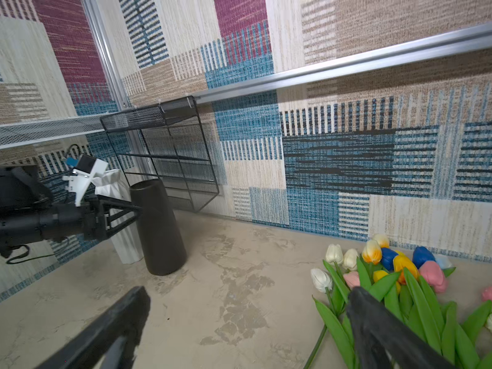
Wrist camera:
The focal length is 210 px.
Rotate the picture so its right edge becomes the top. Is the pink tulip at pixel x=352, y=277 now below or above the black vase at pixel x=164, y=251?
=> Above
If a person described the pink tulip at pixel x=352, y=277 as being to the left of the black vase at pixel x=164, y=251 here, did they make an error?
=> Yes
